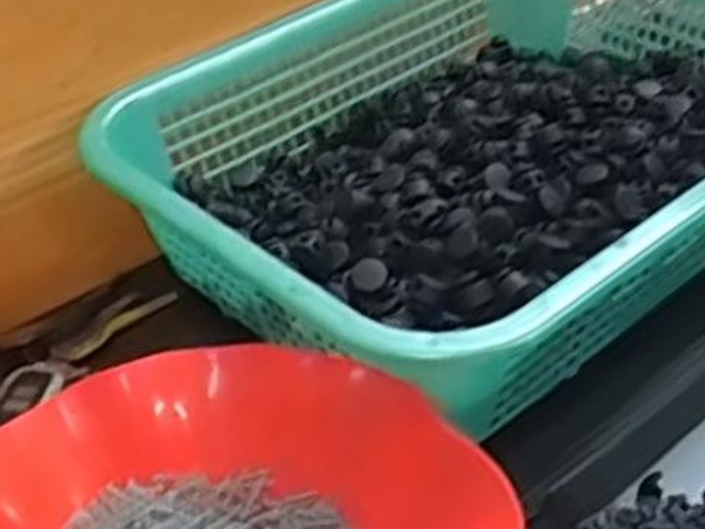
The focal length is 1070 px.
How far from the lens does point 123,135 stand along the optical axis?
0.58 m

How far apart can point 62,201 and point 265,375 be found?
0.21 meters

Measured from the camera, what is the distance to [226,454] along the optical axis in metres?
0.47

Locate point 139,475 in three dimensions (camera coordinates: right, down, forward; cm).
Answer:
(-9.3, 9.2, 47.1)

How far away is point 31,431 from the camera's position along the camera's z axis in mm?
447

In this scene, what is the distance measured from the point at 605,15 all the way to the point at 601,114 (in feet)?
0.57

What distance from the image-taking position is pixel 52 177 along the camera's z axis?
612 mm

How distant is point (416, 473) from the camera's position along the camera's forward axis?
0.43m

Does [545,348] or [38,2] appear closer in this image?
[545,348]

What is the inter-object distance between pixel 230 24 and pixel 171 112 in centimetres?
7.9

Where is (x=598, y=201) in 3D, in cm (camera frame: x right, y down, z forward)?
(12.0, -3.1, 52.1)

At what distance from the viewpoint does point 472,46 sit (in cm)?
76.6

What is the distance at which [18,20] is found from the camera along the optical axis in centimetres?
58.1

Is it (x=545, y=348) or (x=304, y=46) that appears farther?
(x=304, y=46)

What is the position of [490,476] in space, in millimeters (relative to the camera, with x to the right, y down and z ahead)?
(53, 81, 409)

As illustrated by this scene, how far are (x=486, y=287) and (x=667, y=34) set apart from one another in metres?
0.32

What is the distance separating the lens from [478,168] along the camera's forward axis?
0.57 m

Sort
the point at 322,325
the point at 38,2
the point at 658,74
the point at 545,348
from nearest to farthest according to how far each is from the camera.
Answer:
the point at 322,325, the point at 545,348, the point at 38,2, the point at 658,74

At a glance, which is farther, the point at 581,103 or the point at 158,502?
the point at 581,103

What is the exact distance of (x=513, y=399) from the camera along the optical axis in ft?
1.63

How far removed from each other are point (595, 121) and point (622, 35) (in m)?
0.17

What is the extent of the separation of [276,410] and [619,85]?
0.32 m

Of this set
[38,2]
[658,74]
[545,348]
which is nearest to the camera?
[545,348]
